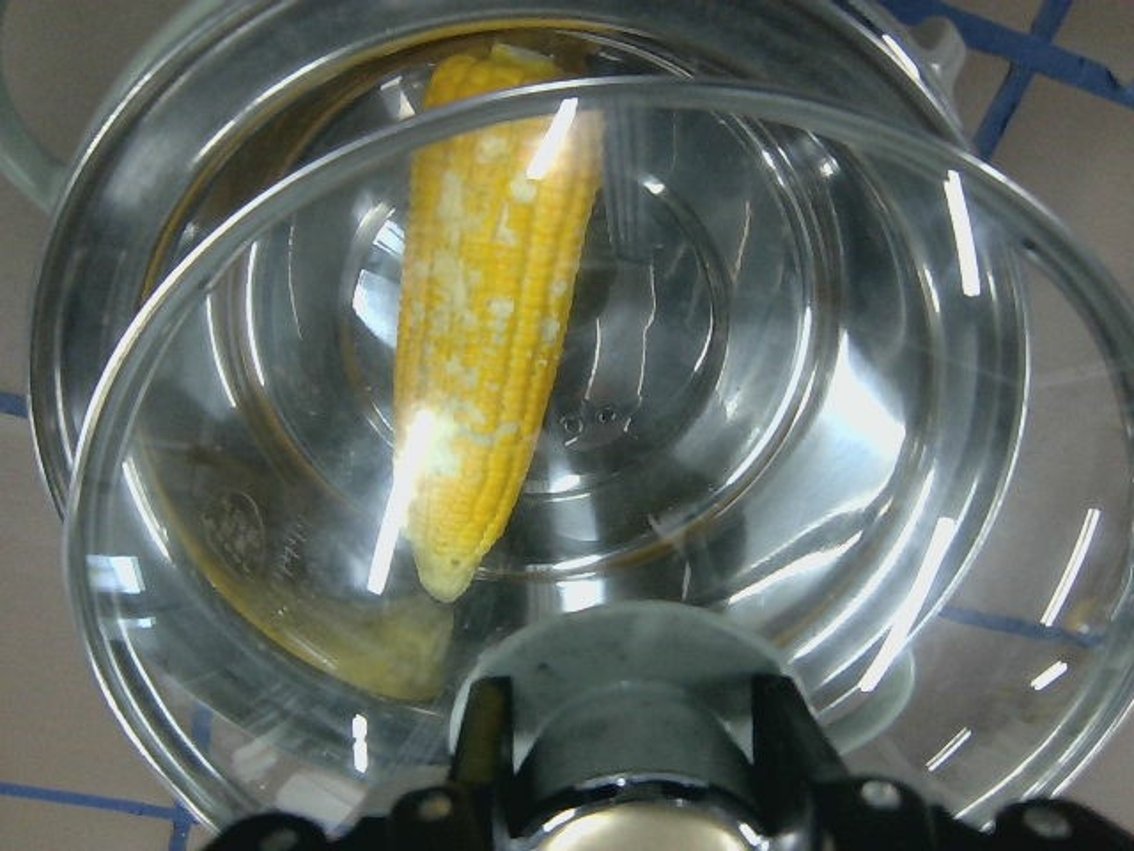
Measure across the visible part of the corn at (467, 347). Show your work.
Actual size ≈ 4.8 cm
Edge pixels: (398, 341), (559, 355)
Apparent size = √((559 − 398)² + (355 − 341)²) = 162 px
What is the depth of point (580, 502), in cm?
31.2
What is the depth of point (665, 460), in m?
0.304
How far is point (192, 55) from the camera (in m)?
0.158
